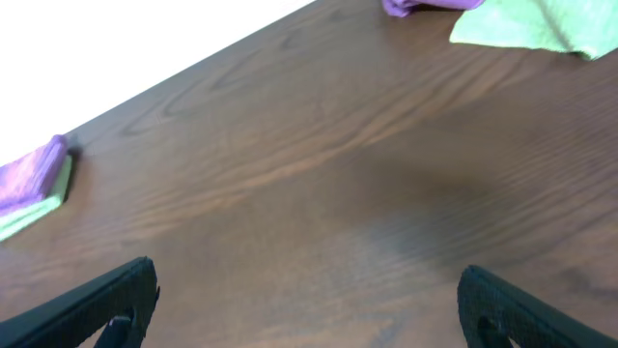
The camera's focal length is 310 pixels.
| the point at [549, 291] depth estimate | 23 centimeters. |
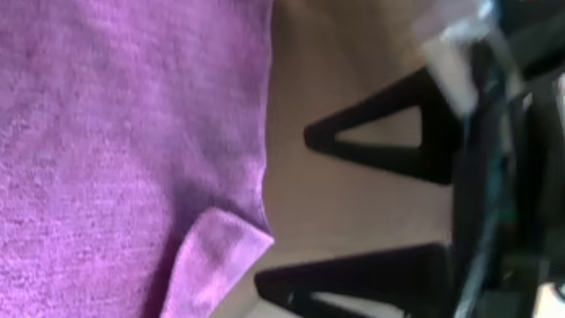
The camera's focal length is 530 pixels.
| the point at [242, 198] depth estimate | 32 centimeters. |
